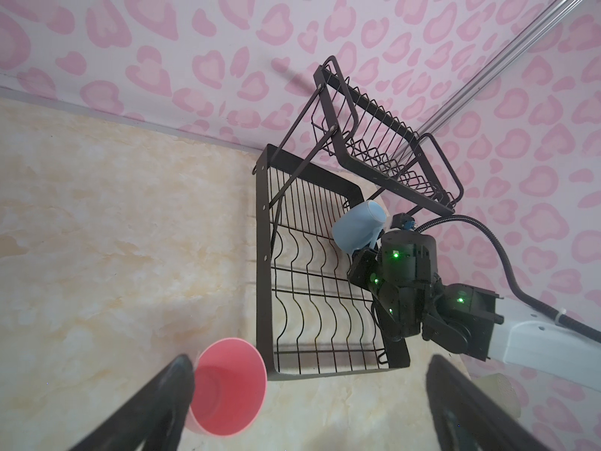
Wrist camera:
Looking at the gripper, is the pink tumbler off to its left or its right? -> left
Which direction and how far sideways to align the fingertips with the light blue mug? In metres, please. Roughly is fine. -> right 0.10
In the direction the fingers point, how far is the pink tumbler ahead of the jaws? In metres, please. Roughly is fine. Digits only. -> 0.13
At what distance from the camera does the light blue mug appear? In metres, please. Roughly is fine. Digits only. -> 0.53
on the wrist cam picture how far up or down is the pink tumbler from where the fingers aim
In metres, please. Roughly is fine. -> down 0.22
